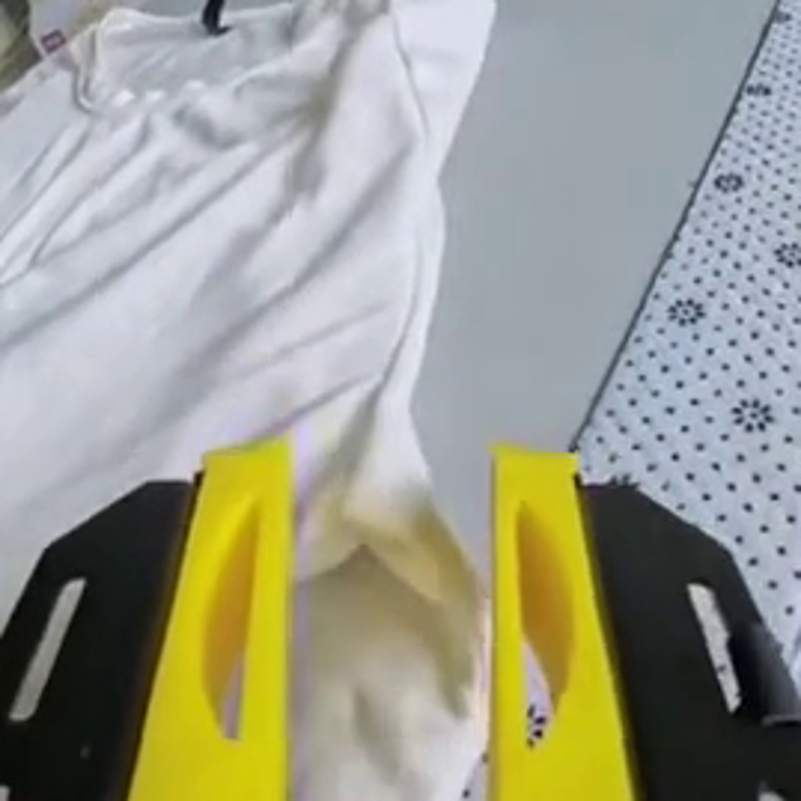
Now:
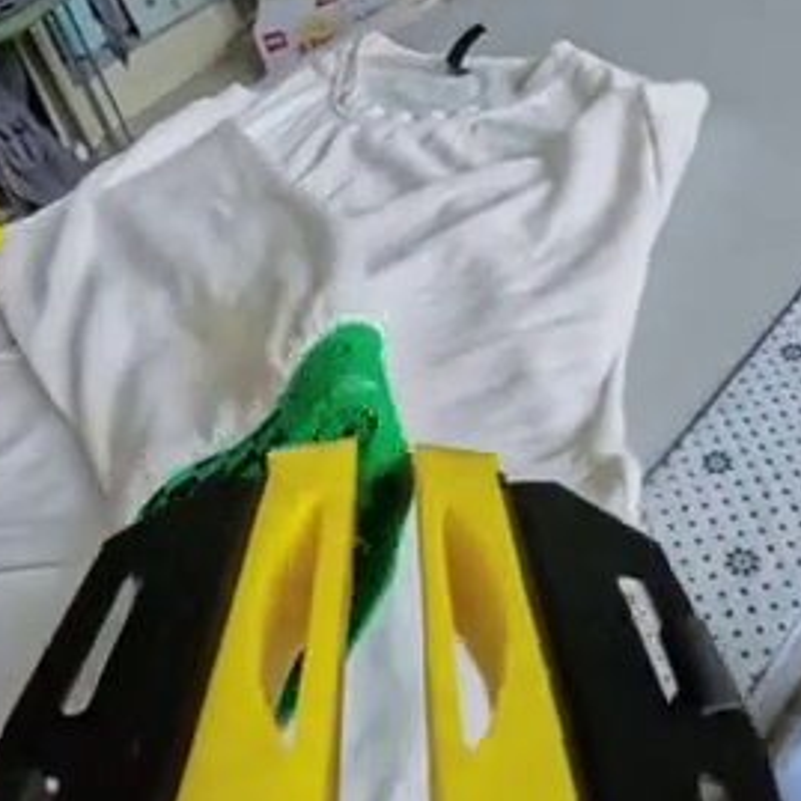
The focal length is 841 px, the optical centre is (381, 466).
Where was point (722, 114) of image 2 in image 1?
[520, 27]
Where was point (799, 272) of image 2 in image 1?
[673, 203]
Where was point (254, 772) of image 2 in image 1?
moved
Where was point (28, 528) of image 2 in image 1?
out of view
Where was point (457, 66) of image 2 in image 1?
[214, 26]
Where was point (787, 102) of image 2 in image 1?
out of view
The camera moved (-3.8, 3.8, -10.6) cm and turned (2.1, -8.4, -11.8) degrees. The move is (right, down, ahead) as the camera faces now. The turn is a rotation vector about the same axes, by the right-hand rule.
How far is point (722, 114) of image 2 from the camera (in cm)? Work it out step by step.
Same point in image 1: (520, 27)
Lens distortion: too large to triangulate
Depth ≈ 55.1 cm
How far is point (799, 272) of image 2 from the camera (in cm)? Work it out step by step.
Same point in image 1: (673, 203)
Lens distortion: too large to triangulate
Depth ≈ 42.2 cm
